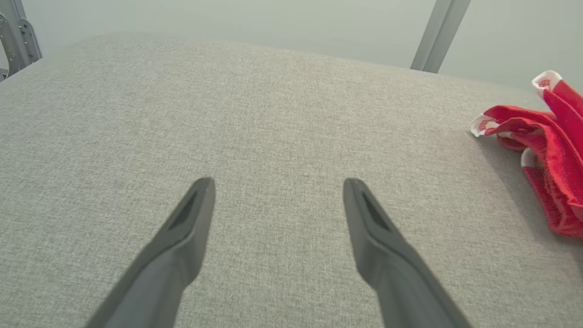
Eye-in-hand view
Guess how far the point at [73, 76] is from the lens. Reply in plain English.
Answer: The point at [73, 76] lies at roughly 30.2 cm from the camera.
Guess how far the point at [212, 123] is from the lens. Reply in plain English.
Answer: The point at [212, 123] lies at roughly 26.4 cm from the camera.
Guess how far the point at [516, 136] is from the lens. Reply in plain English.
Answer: The point at [516, 136] lies at roughly 26.8 cm from the camera.
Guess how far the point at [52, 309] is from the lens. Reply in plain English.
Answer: The point at [52, 309] lies at roughly 14.5 cm from the camera.
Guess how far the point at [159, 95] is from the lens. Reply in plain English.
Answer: The point at [159, 95] lies at roughly 28.8 cm from the camera.
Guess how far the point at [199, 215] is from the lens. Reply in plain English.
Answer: The point at [199, 215] lies at roughly 9.1 cm from the camera.
